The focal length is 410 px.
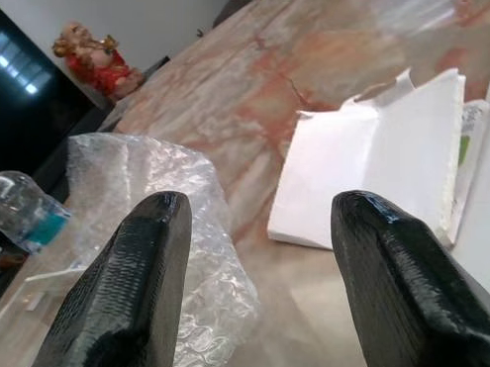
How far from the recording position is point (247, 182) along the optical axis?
31.2 cm

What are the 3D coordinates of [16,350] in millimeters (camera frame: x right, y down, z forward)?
(-195, 142, 340)

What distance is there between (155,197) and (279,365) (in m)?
0.118

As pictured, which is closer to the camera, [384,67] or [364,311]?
[364,311]

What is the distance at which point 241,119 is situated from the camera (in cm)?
41.1

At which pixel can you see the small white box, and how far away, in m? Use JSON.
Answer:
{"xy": [373, 162], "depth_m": 0.215}

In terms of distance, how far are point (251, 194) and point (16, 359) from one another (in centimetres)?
24.0

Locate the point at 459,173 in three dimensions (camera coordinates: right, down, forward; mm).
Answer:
(93, -4, 179)

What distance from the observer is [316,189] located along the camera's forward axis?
22.7 centimetres

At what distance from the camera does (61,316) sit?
6.2 centimetres

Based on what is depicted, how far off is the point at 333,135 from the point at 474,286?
18.8cm

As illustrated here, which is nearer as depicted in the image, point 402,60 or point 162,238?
point 162,238

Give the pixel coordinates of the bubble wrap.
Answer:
(210, 280)

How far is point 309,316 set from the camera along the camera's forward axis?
0.186m

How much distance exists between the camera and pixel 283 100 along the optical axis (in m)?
0.381

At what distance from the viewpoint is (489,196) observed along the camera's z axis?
0.158m

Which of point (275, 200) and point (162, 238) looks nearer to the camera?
point (162, 238)

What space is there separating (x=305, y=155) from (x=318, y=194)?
1.34 inches

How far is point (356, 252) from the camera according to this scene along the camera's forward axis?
0.286ft
